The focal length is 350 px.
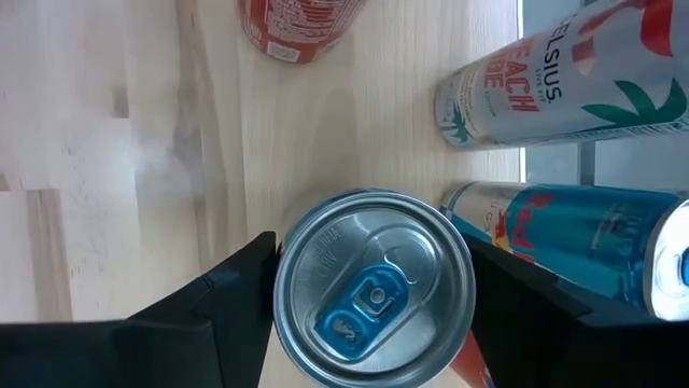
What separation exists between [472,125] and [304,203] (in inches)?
4.30

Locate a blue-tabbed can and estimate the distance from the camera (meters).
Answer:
(375, 286), 0.087 meters

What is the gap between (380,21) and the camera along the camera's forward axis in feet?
0.734

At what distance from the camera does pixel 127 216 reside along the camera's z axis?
23.3 cm

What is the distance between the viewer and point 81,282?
229 millimetres

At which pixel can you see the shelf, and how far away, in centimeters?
(128,128), 23.1 centimeters

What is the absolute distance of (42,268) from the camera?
222 millimetres

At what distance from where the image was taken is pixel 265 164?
8.30 inches

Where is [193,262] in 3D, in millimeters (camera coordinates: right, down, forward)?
(-105, 50, 245)

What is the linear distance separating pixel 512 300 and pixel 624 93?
0.091 m

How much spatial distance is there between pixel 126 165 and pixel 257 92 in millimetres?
105

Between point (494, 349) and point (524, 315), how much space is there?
18mm

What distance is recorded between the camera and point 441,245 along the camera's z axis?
0.091 meters

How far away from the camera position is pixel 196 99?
240 millimetres

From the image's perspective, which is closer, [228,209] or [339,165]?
[339,165]

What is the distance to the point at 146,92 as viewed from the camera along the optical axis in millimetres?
232

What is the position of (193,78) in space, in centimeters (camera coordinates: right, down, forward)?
(-10.2, -7.8, 23.9)

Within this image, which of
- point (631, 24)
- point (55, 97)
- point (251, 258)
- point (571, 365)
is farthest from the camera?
point (55, 97)

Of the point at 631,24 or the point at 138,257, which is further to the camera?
the point at 138,257
